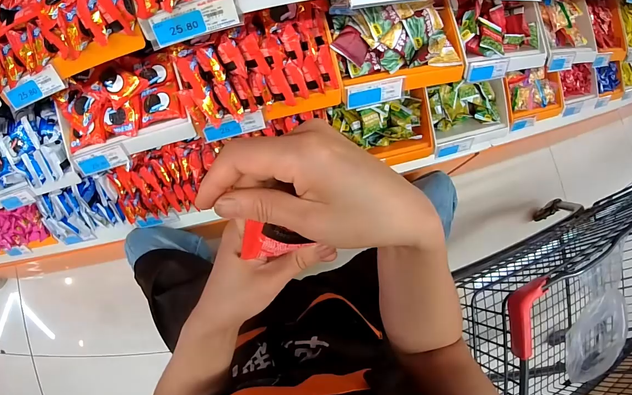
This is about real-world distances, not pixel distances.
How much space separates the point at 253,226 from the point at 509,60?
52.3 centimetres

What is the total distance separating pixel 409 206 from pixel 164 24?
28.9 centimetres

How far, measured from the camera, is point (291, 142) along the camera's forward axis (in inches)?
6.64

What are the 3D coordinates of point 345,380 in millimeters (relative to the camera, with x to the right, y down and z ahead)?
(30, 155, 258)

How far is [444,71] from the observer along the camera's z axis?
485 millimetres

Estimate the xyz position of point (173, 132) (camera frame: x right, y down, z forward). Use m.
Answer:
(-0.204, -0.093, 0.450)

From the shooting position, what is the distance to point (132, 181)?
56.3 cm

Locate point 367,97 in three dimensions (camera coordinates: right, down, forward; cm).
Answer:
(8.0, -14.7, 49.0)

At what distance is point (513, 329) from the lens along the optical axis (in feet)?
1.097

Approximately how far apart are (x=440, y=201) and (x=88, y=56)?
0.613 metres

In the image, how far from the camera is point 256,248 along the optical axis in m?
0.227

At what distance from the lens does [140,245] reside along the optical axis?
0.613 m

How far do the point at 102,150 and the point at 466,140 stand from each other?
70.5cm

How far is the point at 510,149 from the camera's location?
132.7 cm

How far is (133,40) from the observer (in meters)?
0.287

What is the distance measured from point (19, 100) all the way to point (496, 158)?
5.095ft

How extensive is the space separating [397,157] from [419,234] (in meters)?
0.529

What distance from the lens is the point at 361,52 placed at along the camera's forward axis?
0.462 m
